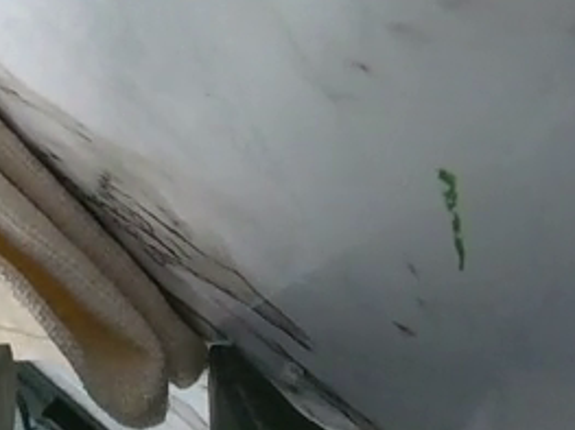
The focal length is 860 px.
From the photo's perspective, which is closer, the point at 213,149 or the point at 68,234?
the point at 213,149

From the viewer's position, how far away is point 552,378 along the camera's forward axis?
3.51 inches

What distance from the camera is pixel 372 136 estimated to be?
7.7cm

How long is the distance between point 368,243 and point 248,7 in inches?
1.15

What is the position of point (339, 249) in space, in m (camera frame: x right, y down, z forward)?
(0.005, 0.004, 0.097)

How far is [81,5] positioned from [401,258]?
0.04m

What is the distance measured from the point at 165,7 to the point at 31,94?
44mm

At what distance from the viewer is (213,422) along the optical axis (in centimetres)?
14.2

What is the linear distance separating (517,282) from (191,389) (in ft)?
0.38

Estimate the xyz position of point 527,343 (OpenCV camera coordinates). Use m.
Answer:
(0.023, 0.013, 0.087)

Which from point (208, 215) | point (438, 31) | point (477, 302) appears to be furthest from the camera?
point (208, 215)

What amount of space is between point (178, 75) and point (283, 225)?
22 mm

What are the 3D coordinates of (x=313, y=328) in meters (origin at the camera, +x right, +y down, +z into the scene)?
(0.003, 0.015, 0.118)

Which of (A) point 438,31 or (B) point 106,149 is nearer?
(A) point 438,31

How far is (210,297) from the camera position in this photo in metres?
0.14

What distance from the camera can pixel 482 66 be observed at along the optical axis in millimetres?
64

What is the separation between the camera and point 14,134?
0.441 feet

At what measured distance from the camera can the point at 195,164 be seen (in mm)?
103

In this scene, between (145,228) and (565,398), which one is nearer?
(565,398)

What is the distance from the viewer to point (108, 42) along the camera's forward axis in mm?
94

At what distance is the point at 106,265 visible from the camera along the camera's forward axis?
140mm

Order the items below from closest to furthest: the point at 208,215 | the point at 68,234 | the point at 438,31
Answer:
1. the point at 438,31
2. the point at 208,215
3. the point at 68,234
